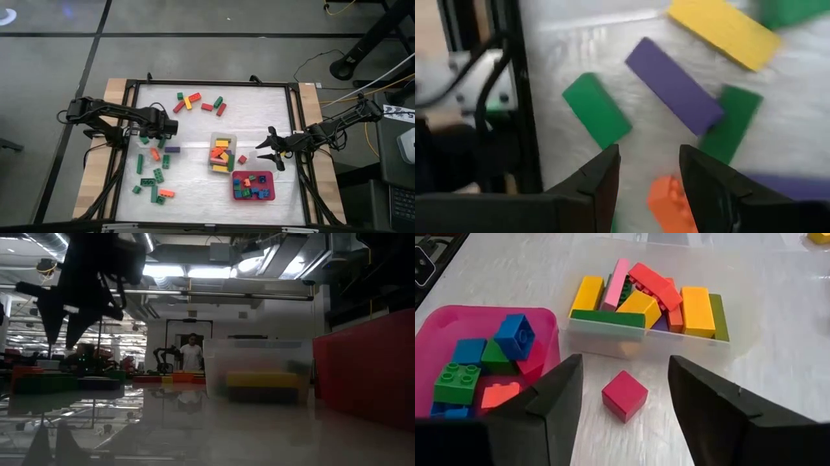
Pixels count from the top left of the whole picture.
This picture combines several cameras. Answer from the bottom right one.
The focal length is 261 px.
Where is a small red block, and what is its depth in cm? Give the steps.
Position in the image: (624, 395)
Edges: (609, 381), (637, 409)
Apparent span = √((637 - 609)² + (409 - 381)²) = 40 px
Actual span ≈ 3.4 cm
Distance = focal length · actual span / apparent span = 261 · 3.4 / 40 = 22.2 cm
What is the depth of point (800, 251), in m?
0.375
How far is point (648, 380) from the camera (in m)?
0.267
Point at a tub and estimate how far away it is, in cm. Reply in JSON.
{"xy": [648, 336], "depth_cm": 23.4}
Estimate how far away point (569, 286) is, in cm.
30.3
